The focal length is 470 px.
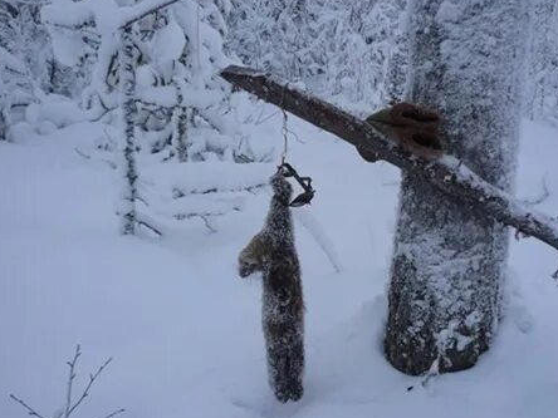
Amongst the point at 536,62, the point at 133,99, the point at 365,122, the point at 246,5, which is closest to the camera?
the point at 365,122

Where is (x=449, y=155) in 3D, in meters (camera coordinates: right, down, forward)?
(0.86, -0.27, 2.37)

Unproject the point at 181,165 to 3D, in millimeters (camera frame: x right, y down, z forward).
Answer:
(-1339, -601, 6464)

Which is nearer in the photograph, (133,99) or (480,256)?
(480,256)

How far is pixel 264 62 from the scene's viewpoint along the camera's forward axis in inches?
780

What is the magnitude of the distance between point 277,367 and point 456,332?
0.99m

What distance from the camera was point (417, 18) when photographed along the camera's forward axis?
2.51 meters

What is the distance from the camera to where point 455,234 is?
2.44 m

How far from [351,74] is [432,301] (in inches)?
713

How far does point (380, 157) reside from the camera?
240 centimetres

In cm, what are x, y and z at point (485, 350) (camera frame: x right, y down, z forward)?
(117, 80, 261)

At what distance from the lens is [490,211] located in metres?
2.30

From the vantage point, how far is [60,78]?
23.5 meters

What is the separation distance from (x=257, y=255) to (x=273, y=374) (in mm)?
688

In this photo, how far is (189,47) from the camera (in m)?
7.32

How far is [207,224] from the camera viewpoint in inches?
267

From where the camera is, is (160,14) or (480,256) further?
(160,14)

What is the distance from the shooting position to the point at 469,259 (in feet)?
8.05

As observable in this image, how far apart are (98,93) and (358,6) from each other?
14.6 m

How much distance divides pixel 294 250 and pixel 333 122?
689mm

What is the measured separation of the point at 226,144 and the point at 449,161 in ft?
24.1

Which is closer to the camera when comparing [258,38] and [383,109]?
[383,109]

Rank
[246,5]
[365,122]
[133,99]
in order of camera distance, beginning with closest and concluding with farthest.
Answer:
[365,122], [133,99], [246,5]
